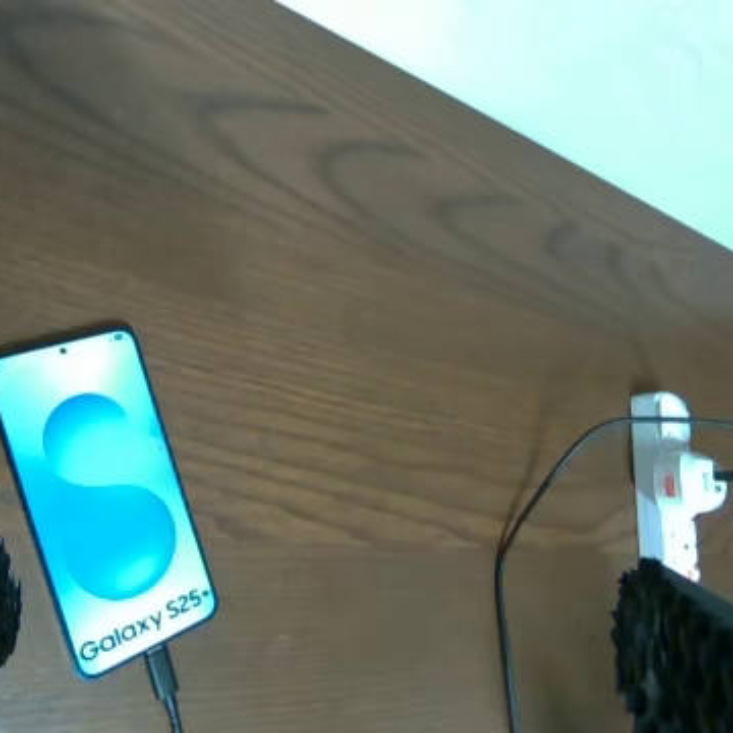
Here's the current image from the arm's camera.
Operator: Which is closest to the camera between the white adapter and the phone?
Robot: the phone
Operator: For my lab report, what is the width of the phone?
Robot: 72 mm
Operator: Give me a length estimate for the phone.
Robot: 159 mm
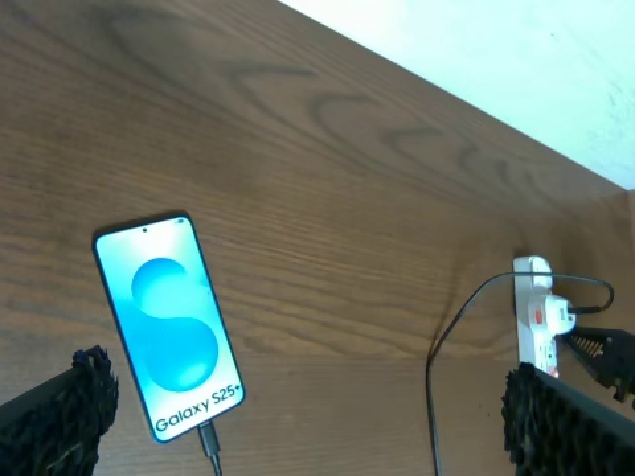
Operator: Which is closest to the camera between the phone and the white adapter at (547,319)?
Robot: the phone
